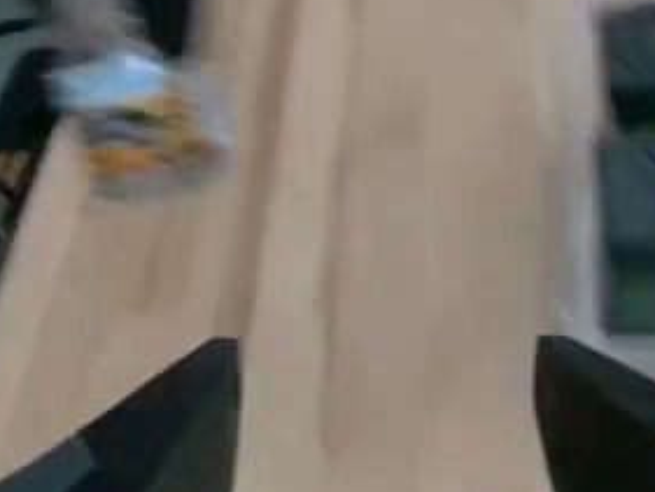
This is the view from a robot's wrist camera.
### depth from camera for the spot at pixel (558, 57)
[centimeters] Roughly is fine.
Roughly 46cm from the viewpoint.

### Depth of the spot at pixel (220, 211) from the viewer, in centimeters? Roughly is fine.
46cm, roughly.

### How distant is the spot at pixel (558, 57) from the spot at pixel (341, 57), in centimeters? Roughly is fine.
I get 14cm.

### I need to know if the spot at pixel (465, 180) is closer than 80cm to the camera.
Yes

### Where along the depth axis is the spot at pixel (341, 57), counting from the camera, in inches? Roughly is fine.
Looks like 20in.

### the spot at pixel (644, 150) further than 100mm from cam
Yes

